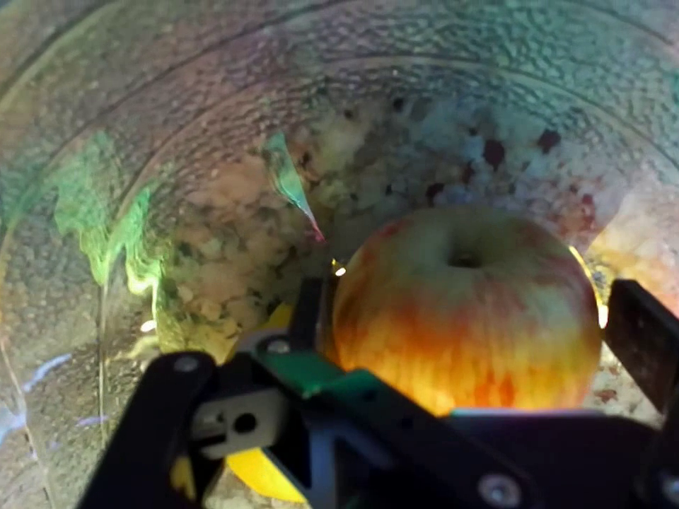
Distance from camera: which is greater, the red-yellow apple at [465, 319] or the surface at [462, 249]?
The surface at [462, 249]
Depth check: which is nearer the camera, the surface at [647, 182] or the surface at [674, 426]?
The surface at [674, 426]
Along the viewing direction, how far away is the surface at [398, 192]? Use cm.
20.2 centimetres
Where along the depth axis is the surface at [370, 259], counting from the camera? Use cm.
15.7 centimetres
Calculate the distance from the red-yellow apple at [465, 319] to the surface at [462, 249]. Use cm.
3.0 centimetres
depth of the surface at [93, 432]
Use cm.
19.2 centimetres
